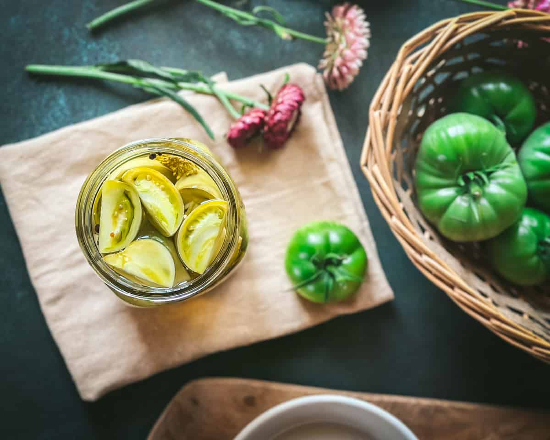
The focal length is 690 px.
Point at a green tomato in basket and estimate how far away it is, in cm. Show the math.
Position in the image: (468, 178)
Edge pixels: (448, 115), (487, 238)
Apparent span = √((487 − 448)² + (238 − 115)²) = 129 px
Physical span ≈ 8.3 cm
Distance = focal length × physical span / apparent span = 690 × 8.3 / 129 = 44.4 cm
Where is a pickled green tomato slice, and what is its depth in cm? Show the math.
Position in the image: (201, 234)
Edge pixels: (189, 268), (215, 200)
Apparent span = √((215 − 189)² + (268 − 200)²) = 73 px
Physical span ≈ 3.8 cm
Distance = focal length × physical span / apparent span = 690 × 3.8 / 73 = 35.9 cm
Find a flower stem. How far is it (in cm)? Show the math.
Position in the image: (143, 82)
Edge pixels: (26, 66), (267, 107)
Apparent span = √((267 − 26)² + (107 − 66)²) = 244 px
Physical span ≈ 17.4 cm
Distance = focal length × physical span / apparent span = 690 × 17.4 / 244 = 49.2 cm
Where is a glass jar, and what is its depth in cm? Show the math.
Position in the image: (182, 288)
Edge pixels: (76, 202), (246, 245)
Apparent span = √((246 − 76)² + (245 − 202)²) = 175 px
Physical span ≈ 9.4 cm
Distance = focal length × physical span / apparent span = 690 × 9.4 / 175 = 37.1 cm
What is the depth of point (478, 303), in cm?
41.6
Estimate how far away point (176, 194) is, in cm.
35.9
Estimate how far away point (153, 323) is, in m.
0.487
